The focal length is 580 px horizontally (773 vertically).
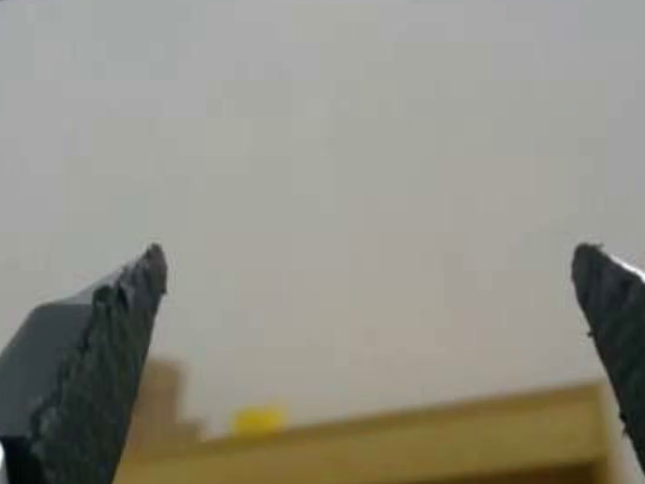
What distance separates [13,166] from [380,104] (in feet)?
4.260

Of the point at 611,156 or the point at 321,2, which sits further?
the point at 321,2

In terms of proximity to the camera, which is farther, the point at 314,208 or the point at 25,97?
the point at 25,97

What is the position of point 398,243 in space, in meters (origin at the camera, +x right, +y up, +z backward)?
(0.219, -0.005, -1.667)

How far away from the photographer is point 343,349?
1.643 meters

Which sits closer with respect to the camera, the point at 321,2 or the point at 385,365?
the point at 385,365

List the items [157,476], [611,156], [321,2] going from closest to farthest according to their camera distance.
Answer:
[157,476], [611,156], [321,2]

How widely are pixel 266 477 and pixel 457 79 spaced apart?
1.055 meters

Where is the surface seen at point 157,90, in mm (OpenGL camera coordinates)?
(-550, 381, -1973)

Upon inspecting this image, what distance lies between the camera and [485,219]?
1.624 metres

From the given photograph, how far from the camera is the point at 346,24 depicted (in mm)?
1859

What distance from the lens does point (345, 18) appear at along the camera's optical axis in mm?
1863

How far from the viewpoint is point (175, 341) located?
176.4cm

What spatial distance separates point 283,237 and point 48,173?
0.881m

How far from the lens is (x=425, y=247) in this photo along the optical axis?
1647mm

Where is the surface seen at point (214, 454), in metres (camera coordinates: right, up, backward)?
(-0.218, -0.323, -1.160)

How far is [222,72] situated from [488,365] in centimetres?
108.6

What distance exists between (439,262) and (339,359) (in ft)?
1.137

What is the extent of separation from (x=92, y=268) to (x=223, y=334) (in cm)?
49.3

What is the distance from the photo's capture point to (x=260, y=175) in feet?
5.958

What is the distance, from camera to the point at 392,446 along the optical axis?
1.094 meters

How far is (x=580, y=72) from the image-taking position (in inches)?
64.77

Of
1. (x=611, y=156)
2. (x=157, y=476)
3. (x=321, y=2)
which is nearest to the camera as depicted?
(x=157, y=476)
